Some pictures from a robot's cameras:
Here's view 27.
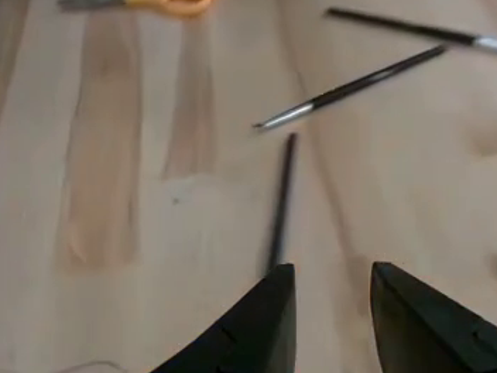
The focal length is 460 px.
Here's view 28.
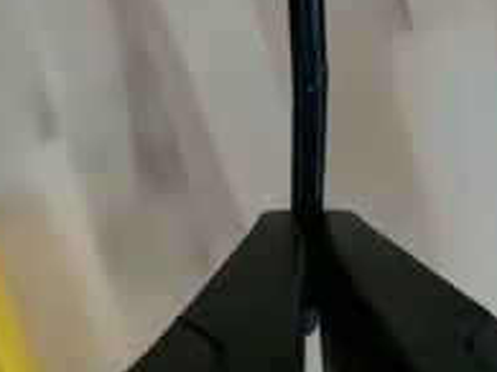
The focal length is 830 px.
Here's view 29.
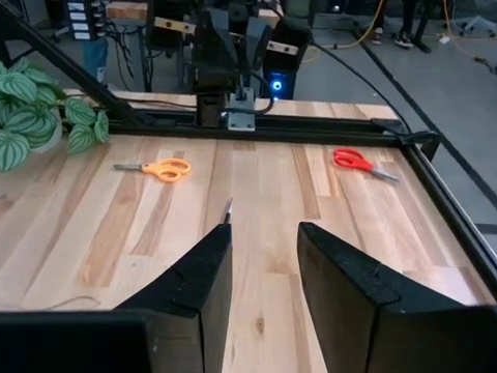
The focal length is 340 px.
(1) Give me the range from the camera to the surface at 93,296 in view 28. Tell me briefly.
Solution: About 0.344 m.
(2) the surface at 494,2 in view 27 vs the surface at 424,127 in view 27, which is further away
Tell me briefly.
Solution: The surface at 494,2 in view 27, it's more distant.
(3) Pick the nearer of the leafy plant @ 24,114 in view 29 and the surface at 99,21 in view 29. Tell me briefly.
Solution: The leafy plant @ 24,114 in view 29, it seems.
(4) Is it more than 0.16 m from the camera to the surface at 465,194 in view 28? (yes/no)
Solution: Yes
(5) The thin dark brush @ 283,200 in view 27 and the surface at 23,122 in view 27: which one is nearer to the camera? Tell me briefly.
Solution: The thin dark brush @ 283,200 in view 27, by the look of it.
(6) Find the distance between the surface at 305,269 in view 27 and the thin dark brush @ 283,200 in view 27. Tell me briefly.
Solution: Just about 0.040 m.
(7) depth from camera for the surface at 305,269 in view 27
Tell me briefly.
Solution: Around 0.220 m.
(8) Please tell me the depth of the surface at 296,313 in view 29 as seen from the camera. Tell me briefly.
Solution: Around 0.373 m.
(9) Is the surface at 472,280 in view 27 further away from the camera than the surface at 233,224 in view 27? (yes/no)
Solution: No
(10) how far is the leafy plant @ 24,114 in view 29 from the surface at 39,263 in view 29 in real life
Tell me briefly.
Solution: Looks like 0.241 m.
